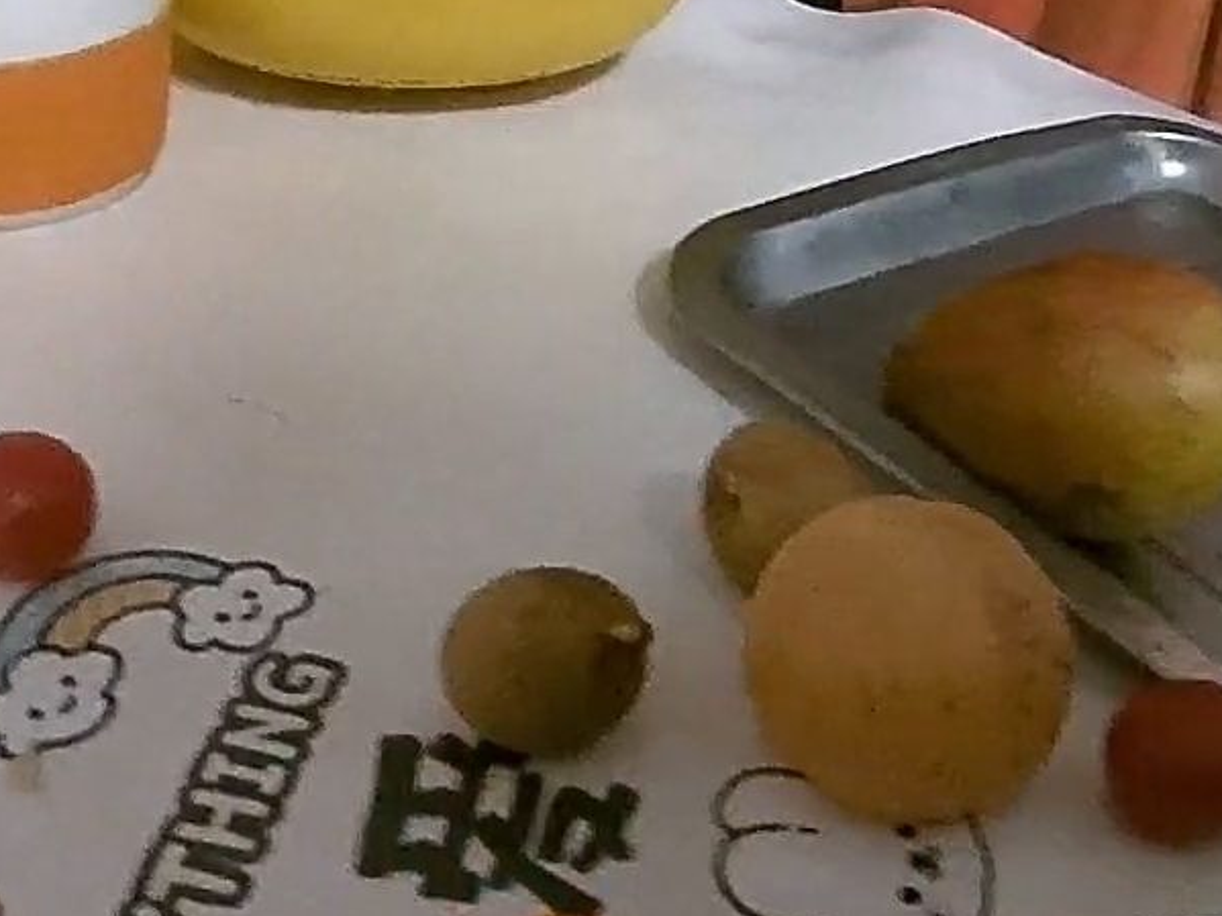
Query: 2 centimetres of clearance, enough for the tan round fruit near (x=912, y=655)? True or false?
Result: False.
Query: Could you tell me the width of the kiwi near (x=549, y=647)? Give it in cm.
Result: Around 2.7 centimetres.
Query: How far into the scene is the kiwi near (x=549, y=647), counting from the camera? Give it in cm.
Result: Around 20.0 centimetres.
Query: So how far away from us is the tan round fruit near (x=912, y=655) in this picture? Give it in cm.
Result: Around 19.2 centimetres.
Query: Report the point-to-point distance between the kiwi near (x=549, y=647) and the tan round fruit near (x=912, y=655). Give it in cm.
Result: Around 4.8 centimetres.
